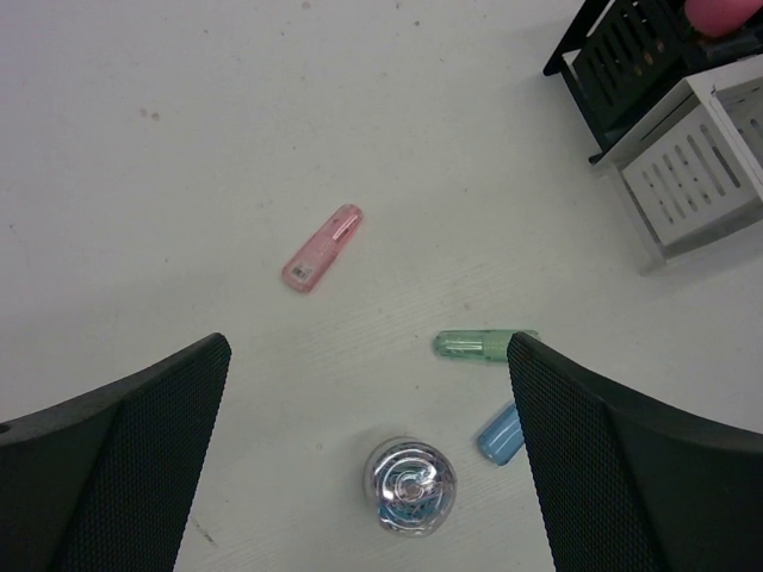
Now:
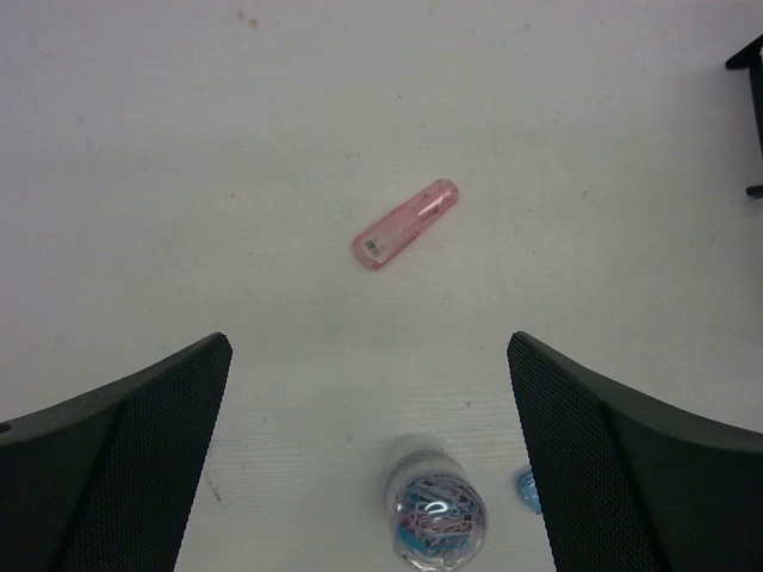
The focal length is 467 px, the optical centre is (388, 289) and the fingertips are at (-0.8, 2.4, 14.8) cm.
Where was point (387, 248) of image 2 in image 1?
[312, 270]
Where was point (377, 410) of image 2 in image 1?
[339, 414]
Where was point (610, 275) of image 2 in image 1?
[504, 250]
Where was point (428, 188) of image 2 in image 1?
[335, 214]
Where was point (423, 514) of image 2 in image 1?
[399, 485]
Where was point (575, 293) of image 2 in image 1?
[480, 271]
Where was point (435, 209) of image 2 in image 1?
[346, 229]
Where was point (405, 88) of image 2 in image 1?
[297, 141]
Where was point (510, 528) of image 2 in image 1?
[477, 486]
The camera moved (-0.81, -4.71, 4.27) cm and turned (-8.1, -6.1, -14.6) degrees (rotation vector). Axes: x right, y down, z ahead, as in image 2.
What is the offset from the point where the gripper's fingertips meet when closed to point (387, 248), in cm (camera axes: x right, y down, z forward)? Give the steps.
Same point in image 1: (312, 270)
Lens distortion: small
With the camera's turn undone = (312, 270) rotated by (8.1, 6.1, 14.6) degrees = (377, 192)
Parallax in y = 192 − 248 = -56 px
Pixels from centre = 192 − 289 = -97 px
Depth = (focal length × move down − pixels from centre × move ahead) ÷ parallax = (467 × (-4.71) − (-97) × 4.27) ÷ (-56) = (-2199.57 − (-414.19)) ÷ (-56) = -1785.38 ÷ (-56) = 31.9 cm
Right of the camera = (x − centre x) × depth ÷ focal length = (387 − 388) × 31.9 ÷ 467 = -0.1 cm
Down from the camera = (y − centre y) × depth ÷ focal length = (248 − 289) × 31.9 ÷ 467 = -2.8 cm
Offset = (right, down, depth) − fingertips = (-0.1, -2.8, 31.9) − (-0.8, 2.4, 14.8) = (0.7, -5.2, 17.1) cm
Between the fingers? no
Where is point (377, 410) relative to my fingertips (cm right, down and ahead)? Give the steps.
Same point in image 1: (339, 414)
Lens distortion: small
With the camera's turn undone = (339, 414) rotated by (8.1, 6.1, 14.6) degrees = (368, 336)
Parallax in y = 336 − 410 = -74 px
Pixels from centre = 336 − 289 = 47 px
Depth = (focal length × move down − pixels from centre × move ahead) ÷ parallax = (467 × (-4.71) − 47 × 4.27) ÷ (-74) = (-2199.57 − 200.69) ÷ (-74) = -2400.26 ÷ (-74) = 32.4 cm
Right of the camera = (x − centre x) × depth ÷ focal length = (377 − 388) × 32.4 ÷ 467 = -0.8 cm
Down from the camera = (y − centre y) × depth ÷ focal length = (410 − 289) × 32.4 ÷ 467 = 8.4 cm
Offset = (right, down, depth) − fingertips = (-0.8, 8.4, 32.4) − (-0.8, 2.4, 14.8) = (0.0, 6.0, 17.6) cm
Between the fingers? no
